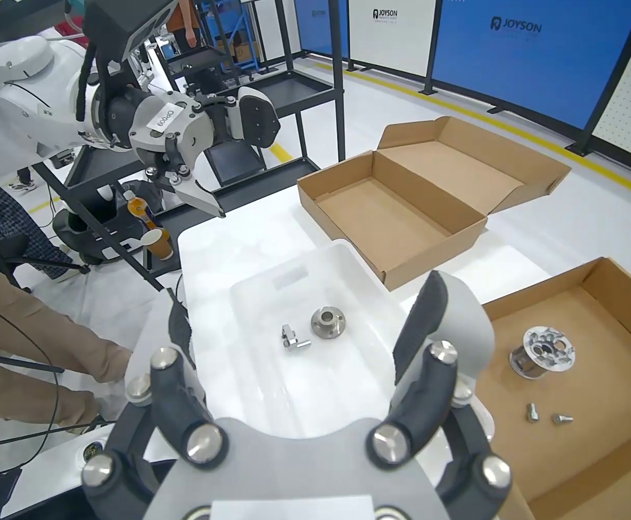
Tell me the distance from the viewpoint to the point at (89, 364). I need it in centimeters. 84.7 centimeters
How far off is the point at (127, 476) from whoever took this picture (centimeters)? 5.8 centimeters
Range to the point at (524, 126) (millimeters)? 1727 millimeters
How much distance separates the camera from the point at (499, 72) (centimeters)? 170.6 centimeters
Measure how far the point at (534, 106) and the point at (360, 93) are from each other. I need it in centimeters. 155.8 centimeters
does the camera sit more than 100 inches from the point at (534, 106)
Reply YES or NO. NO
